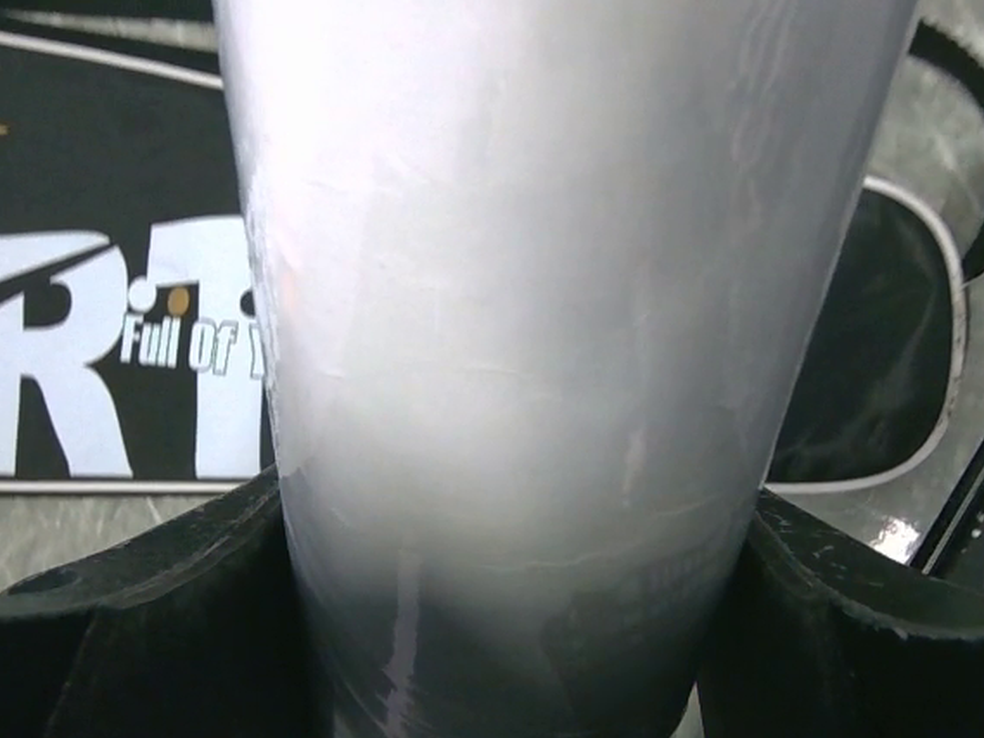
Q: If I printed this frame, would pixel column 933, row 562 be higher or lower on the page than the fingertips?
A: Pixel column 933, row 562 is lower in the frame.
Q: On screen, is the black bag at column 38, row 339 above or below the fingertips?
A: In the image, the black bag at column 38, row 339 is above the fingertips.
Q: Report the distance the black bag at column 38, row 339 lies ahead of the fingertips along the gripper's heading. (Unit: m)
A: 0.119 meters from the fingertips.
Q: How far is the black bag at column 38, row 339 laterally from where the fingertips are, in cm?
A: 20.8 centimeters to the left or so.
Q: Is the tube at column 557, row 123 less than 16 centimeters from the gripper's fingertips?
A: Yes.
